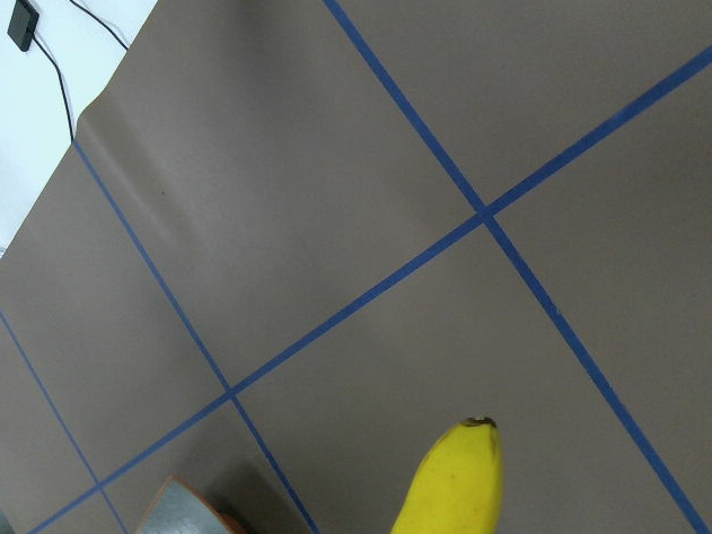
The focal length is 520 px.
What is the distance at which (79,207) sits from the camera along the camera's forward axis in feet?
2.388

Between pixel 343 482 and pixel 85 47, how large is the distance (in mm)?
739

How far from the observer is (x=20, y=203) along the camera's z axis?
0.981 metres

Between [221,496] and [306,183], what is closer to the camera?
[306,183]

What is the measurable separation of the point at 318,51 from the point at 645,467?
0.468m

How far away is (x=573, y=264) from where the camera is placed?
42.7cm

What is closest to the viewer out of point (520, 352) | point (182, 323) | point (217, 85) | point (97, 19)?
point (520, 352)

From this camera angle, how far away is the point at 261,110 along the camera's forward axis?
0.542 metres

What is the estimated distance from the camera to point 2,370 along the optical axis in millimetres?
950

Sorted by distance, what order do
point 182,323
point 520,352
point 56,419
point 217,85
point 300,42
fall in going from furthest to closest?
point 56,419
point 182,323
point 217,85
point 300,42
point 520,352

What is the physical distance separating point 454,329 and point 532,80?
0.741 feet

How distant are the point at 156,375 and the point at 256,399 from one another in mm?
181

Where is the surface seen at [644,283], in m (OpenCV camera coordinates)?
(0.224, 0.013, 0.404)

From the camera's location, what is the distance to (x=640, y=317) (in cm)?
41.1

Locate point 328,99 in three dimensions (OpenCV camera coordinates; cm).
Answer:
(-2.6, -16.1, 50.0)

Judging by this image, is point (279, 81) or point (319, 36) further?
point (279, 81)

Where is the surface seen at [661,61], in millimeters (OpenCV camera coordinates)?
(216, -145, 367)

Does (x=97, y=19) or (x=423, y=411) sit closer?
(x=423, y=411)

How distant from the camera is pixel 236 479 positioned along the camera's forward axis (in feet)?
2.283

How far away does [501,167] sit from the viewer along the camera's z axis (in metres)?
0.437

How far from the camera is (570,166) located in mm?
412

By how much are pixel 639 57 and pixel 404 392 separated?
1.174 ft

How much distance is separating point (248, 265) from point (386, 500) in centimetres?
30.5
